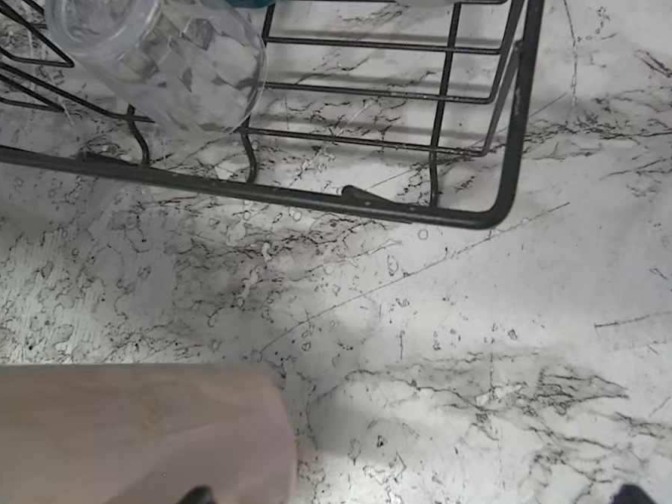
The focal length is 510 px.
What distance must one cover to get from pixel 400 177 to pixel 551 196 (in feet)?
0.264

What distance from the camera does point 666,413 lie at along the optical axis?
20.7 centimetres

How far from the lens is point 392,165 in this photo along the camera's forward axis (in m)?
0.277

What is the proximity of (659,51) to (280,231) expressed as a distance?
0.219 m

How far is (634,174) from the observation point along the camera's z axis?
8.84 inches

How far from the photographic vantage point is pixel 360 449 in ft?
0.856

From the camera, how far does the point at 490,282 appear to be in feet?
0.807

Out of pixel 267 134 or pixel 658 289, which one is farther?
pixel 267 134

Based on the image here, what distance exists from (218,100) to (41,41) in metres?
0.178

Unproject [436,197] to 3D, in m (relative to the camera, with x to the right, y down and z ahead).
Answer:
(0.054, -0.027, 0.261)

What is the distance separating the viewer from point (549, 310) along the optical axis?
233 mm

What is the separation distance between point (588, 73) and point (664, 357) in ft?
0.442

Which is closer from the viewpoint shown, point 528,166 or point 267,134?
point 528,166

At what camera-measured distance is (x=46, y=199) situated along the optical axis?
374mm

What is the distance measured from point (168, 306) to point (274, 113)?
12.5cm

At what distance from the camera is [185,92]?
253 mm

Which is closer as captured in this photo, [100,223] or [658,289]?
[658,289]

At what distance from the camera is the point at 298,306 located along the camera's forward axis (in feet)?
0.943

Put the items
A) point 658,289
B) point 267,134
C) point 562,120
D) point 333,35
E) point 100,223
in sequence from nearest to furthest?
point 658,289 → point 562,120 → point 267,134 → point 333,35 → point 100,223

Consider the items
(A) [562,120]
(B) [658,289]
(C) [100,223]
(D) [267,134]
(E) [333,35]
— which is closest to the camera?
(B) [658,289]

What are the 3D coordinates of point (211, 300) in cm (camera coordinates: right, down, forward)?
(-7.0, 2.5, 31.0)

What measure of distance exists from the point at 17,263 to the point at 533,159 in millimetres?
338

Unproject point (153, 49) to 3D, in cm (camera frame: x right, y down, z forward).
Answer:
(-7.8, -8.3, 23.3)
